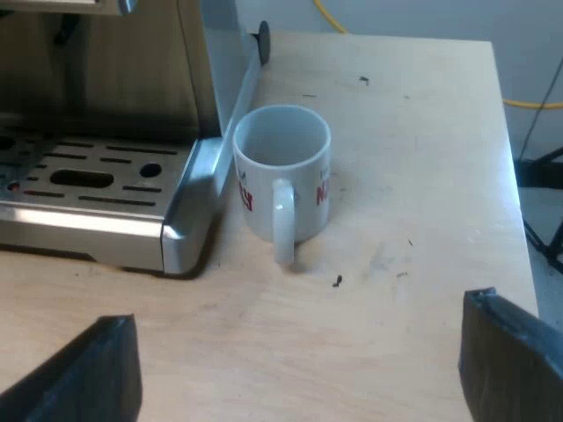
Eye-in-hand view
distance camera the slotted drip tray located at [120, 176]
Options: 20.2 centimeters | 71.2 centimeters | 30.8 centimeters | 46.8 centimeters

46.8 centimeters

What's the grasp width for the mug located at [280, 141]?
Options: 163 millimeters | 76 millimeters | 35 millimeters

76 millimeters

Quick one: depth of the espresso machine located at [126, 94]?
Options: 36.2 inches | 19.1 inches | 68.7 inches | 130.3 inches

19.1 inches

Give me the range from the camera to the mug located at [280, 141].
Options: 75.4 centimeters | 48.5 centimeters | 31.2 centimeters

48.5 centimeters

